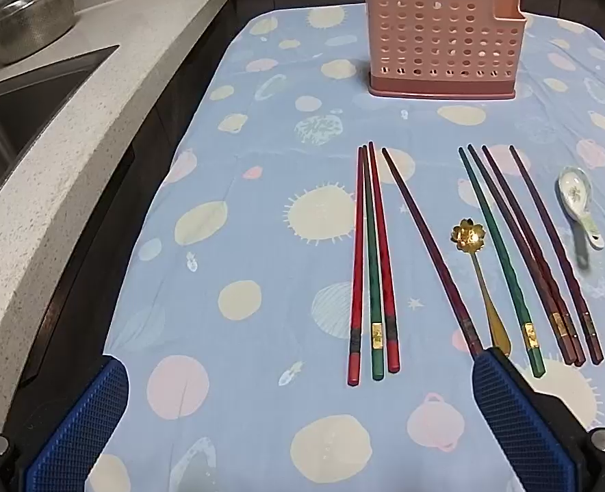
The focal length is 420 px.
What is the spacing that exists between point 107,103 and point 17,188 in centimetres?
14.9

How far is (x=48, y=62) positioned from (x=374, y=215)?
652 mm

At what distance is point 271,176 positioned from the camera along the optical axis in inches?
15.45

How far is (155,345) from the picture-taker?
292 mm

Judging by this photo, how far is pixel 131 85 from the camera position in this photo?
451 mm

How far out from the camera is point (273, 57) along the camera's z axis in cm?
56.4

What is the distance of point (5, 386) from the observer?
0.781 feet

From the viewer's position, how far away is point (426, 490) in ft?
0.672

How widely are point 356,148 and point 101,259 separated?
0.270m

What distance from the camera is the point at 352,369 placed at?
0.264 metres

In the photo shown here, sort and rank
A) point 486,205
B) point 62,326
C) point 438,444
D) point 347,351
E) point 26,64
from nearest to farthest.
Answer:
point 438,444, point 347,351, point 62,326, point 486,205, point 26,64

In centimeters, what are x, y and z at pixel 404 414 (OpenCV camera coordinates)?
(6.3, 10.4, 24.0)

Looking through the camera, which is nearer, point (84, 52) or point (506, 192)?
point (506, 192)

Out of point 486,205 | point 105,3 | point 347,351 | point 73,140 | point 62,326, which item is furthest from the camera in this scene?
point 105,3

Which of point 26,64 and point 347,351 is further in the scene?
point 26,64

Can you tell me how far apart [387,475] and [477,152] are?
1.016 ft

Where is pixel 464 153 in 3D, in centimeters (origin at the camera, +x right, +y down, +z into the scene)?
(15.9, -9.0, 38.6)

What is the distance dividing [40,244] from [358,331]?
0.836ft

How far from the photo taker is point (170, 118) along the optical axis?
0.560 meters

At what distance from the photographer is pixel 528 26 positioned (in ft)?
1.869

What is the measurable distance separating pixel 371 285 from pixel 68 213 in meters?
0.264

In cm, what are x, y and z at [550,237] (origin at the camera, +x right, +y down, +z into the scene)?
(20.8, -0.6, 31.0)

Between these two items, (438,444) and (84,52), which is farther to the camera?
(84,52)
